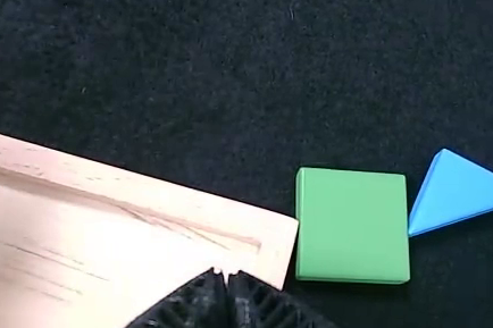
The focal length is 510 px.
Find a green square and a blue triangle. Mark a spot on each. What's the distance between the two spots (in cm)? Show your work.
Green square: pixel (352, 226), depth ≈ 16.4 cm
Blue triangle: pixel (464, 193), depth ≈ 17.3 cm
Difference across the image ≈ 4.0 cm
Depth difference = 17.3 - 16.4 = 0.9 cm
Total distance = sqrt(difference across the image^2 + depth difference^2) = sqrt(4.0^2 + 0.9^2) = 4.1 cm
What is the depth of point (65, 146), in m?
0.168
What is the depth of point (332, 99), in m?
0.184
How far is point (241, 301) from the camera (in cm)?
12.1
